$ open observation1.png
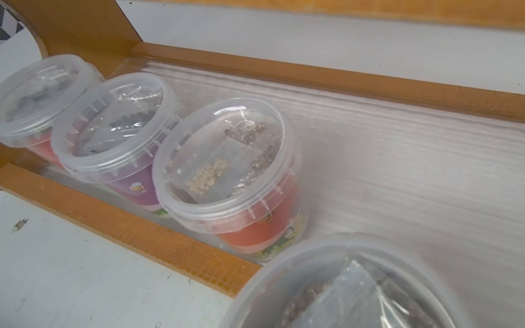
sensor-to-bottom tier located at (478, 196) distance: 16 cm
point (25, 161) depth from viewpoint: 31 cm
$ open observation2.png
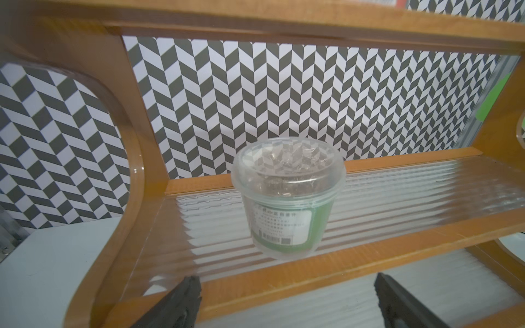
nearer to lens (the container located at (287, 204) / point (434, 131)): The container located at (287, 204)
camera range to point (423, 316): 6 cm
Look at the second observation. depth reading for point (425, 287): 27 cm
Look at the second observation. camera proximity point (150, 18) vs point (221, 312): Point (150, 18)
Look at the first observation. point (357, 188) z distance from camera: 20 cm
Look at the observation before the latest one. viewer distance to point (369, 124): 22 cm
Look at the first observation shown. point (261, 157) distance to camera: 15 cm
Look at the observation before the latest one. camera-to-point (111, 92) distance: 21 cm
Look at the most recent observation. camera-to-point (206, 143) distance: 40 cm
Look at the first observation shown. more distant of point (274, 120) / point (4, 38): Point (4, 38)
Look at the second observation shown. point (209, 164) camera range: 42 cm
